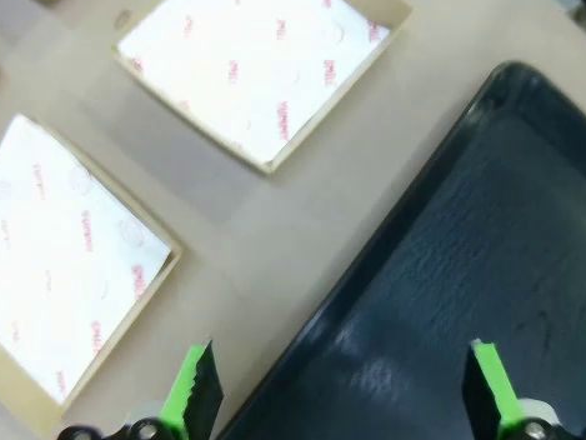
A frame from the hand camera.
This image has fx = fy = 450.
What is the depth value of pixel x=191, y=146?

Approx. 27.2 centimetres

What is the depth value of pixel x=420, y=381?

Approx. 25.2 centimetres

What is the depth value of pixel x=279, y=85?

Approx. 27.5 centimetres

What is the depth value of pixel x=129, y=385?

Approx. 25.0 centimetres

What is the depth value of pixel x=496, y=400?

Approx. 9.9 centimetres

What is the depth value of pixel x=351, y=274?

Approx. 23.8 centimetres

